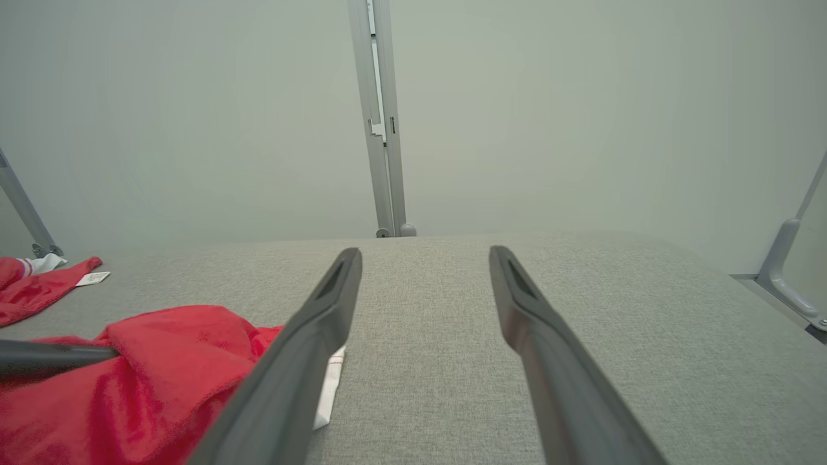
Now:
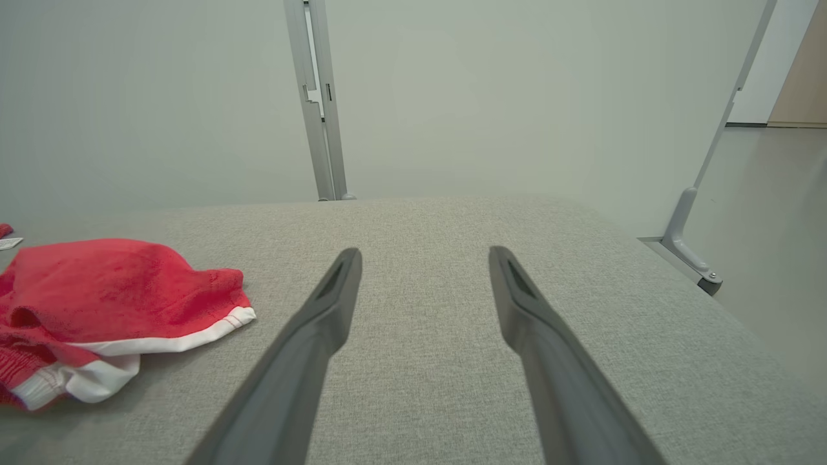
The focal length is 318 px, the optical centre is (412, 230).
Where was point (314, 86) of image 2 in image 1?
[378, 120]
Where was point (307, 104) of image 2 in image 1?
[371, 138]
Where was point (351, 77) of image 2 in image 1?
[414, 110]
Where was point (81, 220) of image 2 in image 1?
[162, 255]
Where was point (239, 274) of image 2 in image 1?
hidden
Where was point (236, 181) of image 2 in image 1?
[300, 211]
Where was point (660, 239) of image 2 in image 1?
[755, 276]
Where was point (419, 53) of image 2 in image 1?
[485, 84]
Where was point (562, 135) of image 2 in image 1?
[641, 163]
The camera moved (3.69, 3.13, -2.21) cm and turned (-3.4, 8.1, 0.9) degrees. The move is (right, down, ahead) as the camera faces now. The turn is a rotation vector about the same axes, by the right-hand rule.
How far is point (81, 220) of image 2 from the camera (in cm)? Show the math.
Match in image 1: (162, 255)
Lens distortion: too large to triangulate
Estimated depth ≈ 42.6 cm
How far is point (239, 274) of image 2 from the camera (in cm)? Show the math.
Match in image 1: hidden, so can't triangulate
Estimated depth ≈ 27.5 cm
